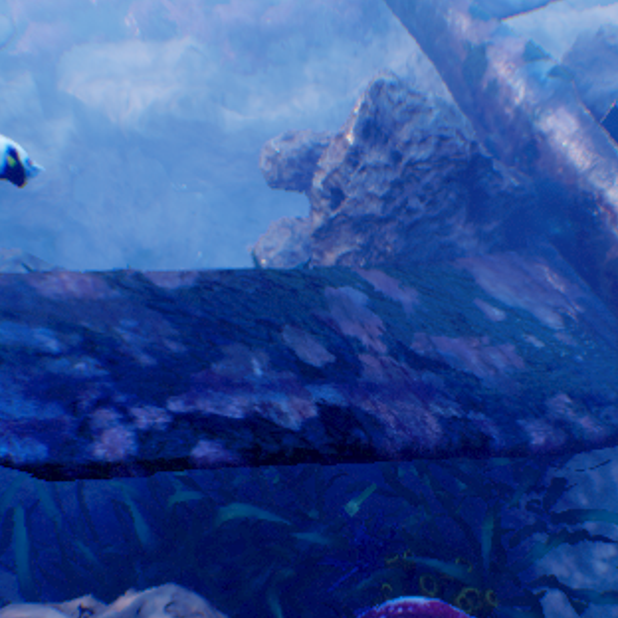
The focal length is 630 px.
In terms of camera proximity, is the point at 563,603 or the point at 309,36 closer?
the point at 563,603

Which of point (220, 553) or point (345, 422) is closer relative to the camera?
point (345, 422)

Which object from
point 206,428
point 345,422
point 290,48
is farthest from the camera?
point 290,48

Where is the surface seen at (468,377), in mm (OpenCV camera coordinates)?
(1268, 552, 4879)

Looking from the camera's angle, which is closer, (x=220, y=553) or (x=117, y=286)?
(x=117, y=286)

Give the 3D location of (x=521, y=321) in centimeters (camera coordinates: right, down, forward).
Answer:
(206, 14, 597)

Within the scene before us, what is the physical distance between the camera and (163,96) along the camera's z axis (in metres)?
15.7

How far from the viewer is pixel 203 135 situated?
15.3 m

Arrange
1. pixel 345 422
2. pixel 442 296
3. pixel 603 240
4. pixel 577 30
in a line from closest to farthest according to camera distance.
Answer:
pixel 345 422, pixel 442 296, pixel 603 240, pixel 577 30

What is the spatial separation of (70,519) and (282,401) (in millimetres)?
2755

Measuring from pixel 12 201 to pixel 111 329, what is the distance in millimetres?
10591

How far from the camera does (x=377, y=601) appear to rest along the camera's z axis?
167 inches

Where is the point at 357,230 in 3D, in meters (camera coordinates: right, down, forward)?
(0.55, -0.77, 6.96)

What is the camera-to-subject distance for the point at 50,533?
17.3 feet

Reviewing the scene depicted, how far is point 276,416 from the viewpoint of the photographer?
3.58 metres

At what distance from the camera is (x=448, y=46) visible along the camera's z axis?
9.20 metres

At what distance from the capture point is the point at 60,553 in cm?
474

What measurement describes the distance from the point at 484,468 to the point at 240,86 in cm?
1358

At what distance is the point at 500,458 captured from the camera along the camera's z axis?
528 centimetres

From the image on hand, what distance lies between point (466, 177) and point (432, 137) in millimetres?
829

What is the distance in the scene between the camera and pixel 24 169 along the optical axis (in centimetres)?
451

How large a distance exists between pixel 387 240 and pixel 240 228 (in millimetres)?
13033

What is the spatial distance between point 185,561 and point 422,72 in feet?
36.8
